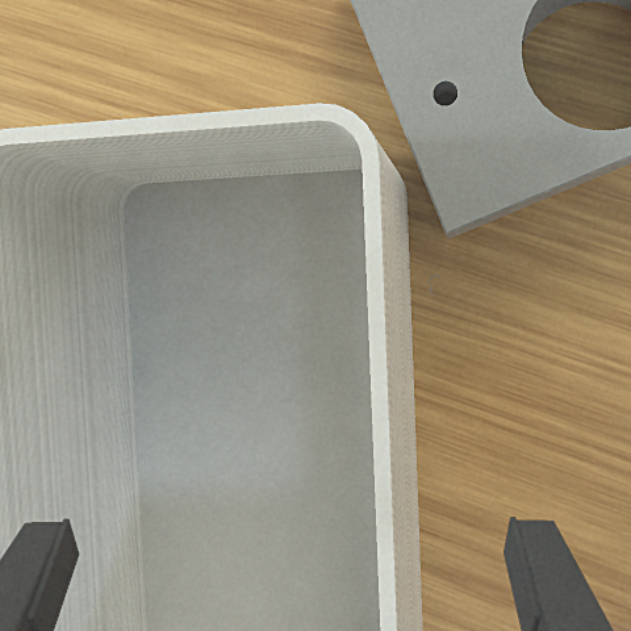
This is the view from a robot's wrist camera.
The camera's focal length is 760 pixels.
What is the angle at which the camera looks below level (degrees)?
78 deg
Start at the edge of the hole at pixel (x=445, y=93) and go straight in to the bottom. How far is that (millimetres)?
11mm
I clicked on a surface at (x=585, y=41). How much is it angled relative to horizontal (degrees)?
0 deg
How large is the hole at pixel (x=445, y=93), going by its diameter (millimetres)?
6mm
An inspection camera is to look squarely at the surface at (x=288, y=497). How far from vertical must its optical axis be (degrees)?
0 deg
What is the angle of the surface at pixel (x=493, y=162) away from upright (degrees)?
90 deg
